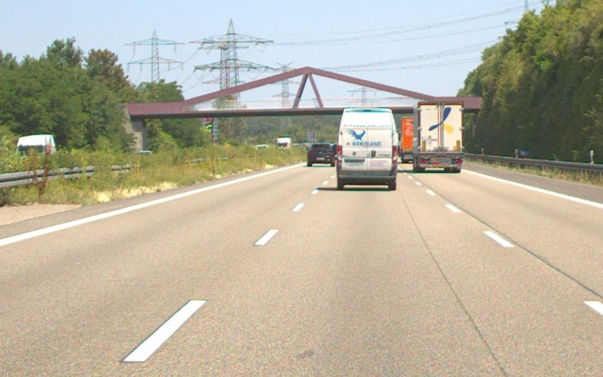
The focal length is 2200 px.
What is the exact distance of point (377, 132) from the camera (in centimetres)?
7234

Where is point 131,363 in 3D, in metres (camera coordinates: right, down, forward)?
(-1.18, 1.21, 15.41)

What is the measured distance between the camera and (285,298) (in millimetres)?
21762

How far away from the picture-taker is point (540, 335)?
58.1 ft

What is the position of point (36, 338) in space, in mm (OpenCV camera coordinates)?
(-2070, 1166, 17266)

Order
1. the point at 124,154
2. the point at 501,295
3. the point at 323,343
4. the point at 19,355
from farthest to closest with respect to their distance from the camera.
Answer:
1. the point at 124,154
2. the point at 501,295
3. the point at 323,343
4. the point at 19,355

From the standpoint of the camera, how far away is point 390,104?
72.4m

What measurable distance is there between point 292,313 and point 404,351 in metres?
3.79

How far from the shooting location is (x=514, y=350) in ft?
53.4

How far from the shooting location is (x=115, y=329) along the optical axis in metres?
18.1

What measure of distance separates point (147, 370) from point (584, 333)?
14.8 ft

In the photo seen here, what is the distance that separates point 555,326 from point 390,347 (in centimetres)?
235

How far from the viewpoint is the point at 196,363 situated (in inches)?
608

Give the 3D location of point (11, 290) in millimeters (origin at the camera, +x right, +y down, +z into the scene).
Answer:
(-2957, 1033, 22551)

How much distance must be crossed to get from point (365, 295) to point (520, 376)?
25.4ft

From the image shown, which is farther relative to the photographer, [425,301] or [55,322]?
[425,301]

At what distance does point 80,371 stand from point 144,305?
587 centimetres

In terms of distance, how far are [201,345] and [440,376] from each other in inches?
111

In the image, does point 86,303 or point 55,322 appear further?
point 86,303

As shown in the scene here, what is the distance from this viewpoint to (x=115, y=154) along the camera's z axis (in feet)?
224

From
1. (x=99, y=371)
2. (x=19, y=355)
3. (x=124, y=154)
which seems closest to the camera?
(x=99, y=371)

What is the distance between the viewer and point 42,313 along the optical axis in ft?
64.2

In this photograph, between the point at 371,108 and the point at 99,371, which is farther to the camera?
the point at 371,108
